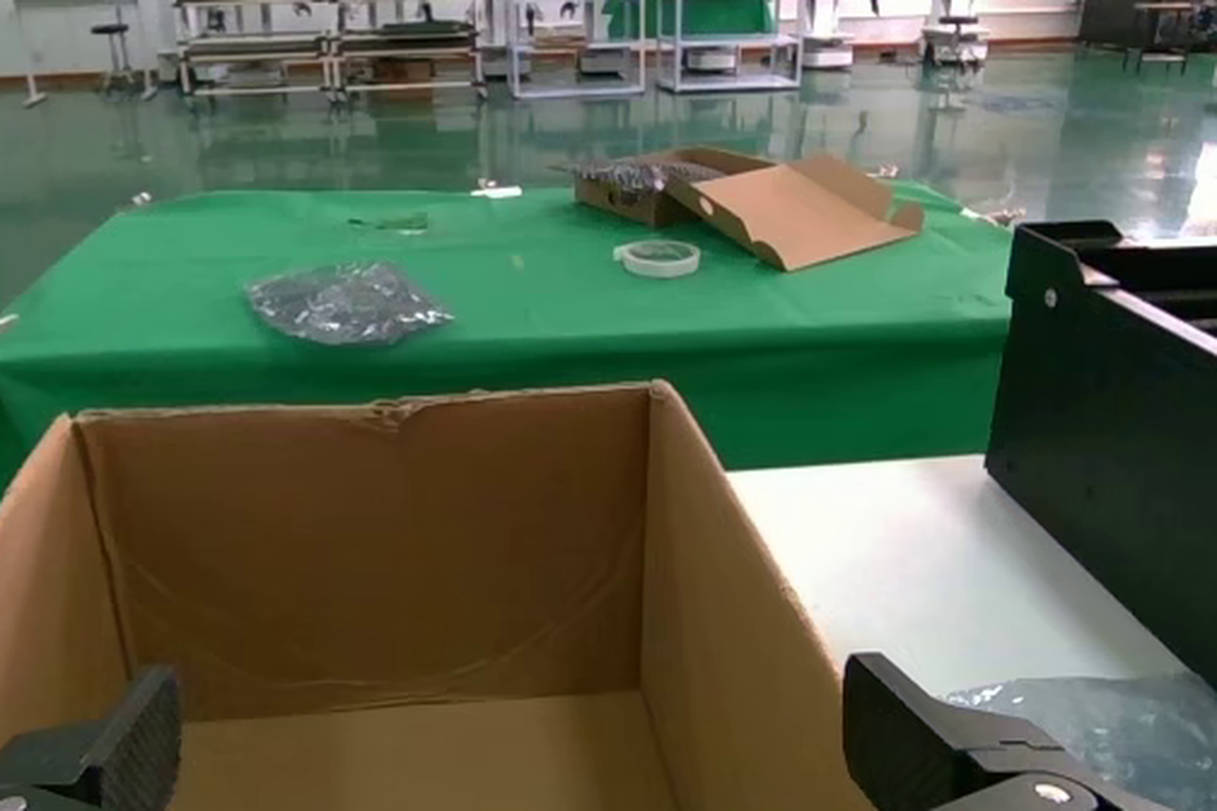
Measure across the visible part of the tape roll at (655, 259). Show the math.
Real size ≈ 9.9 cm
Edge pixels: (614, 258), (699, 258)
Apparent size = 699 - 614 = 85 px
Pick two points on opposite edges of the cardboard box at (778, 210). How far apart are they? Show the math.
Real size ≈ 44.1 cm
Edge pixels: (577, 199), (922, 219)
Apparent size = √((922 - 577)² + (219 - 199)²) = 346 px
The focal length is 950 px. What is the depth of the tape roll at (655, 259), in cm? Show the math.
Distance from the camera = focal length × real size / apparent size = 950 × 9.9 / 85 = 110.6 cm
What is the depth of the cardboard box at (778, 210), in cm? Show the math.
Distance from the camera = focal length × real size / apparent size = 950 × 44.1 / 346 = 121.1 cm
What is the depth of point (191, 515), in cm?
38.6
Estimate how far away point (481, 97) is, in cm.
645.9
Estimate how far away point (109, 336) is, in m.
0.904
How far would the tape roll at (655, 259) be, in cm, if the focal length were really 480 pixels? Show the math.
Distance from the camera = focal length × real size / apparent size = 480 × 9.9 / 85 = 55.9 cm
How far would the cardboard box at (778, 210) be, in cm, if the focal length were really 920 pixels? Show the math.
Distance from the camera = focal length × real size / apparent size = 920 × 44.1 / 346 = 117.3 cm
